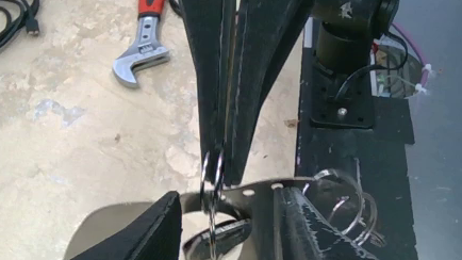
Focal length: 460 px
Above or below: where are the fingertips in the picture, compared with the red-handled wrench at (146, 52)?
Below
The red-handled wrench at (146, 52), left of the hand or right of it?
Left
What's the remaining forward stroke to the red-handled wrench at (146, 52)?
34.7 centimetres
